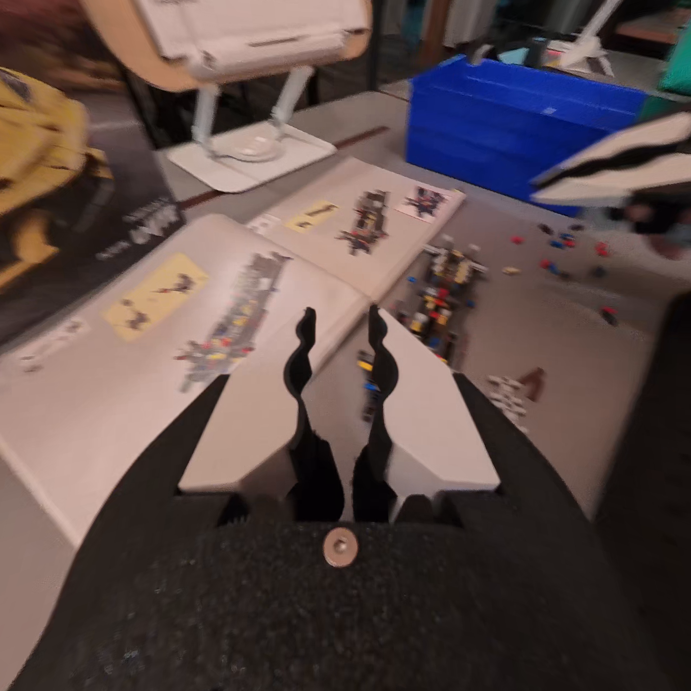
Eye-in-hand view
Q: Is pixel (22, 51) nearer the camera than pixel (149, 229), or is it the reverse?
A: Pixel (22, 51)
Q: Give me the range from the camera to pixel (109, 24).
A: 24.4 cm
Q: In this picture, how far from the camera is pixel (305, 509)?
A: 18.6 cm
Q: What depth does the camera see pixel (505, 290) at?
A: 31.4 cm
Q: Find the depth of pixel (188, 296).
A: 27.1 cm
